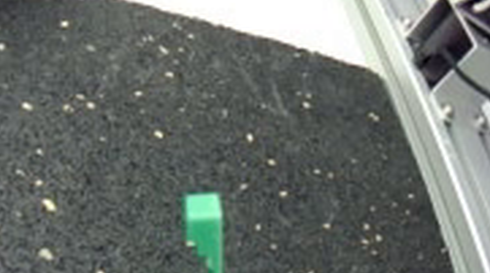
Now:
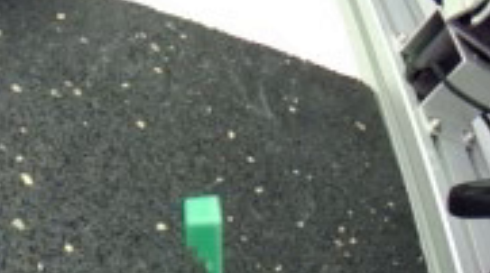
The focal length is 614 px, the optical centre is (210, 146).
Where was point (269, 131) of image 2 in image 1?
[286, 130]
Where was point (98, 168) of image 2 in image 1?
[122, 186]
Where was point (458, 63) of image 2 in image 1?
[469, 49]
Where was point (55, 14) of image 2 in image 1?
[58, 22]
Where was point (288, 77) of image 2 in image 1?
[299, 71]
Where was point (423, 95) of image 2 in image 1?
[434, 82]
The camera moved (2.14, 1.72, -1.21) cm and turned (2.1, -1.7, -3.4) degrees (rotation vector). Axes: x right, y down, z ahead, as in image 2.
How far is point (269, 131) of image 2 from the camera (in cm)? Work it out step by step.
Match in image 1: (286, 130)
Lens distortion: small
Without the rotation = (286, 130) rotated by (-2.1, 1.7, 3.4) degrees = (305, 158)
Disparity in x = 305 − 269 = 36 px
Pixels from centre = 305 − 210 = 95 px
Depth = (focal length × move right − pixels from centre × move ahead) / disparity = (614 × 2.14 − 95 × (-1.21)) / 36 = (1313.96 − (-114.95)) / 36 = 1428.91 / 36 = 39.7 cm
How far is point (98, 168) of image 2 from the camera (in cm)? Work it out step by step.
Match in image 1: (122, 186)
Lens distortion: small
Without the rotation = (122, 186) rotated by (-2.1, 1.7, 3.4) degrees = (137, 204)
Disparity in x = 137 − 98 = 39 px
Pixels from centre = 137 − 210 = -73 px
Depth = (focal length × move right − pixels from centre × move ahead) / disparity = (614 × 2.14 − (-73) × (-1.21)) / 39 = (1313.96 − 88.33) / 39 = 1225.63 / 39 = 31.4 cm
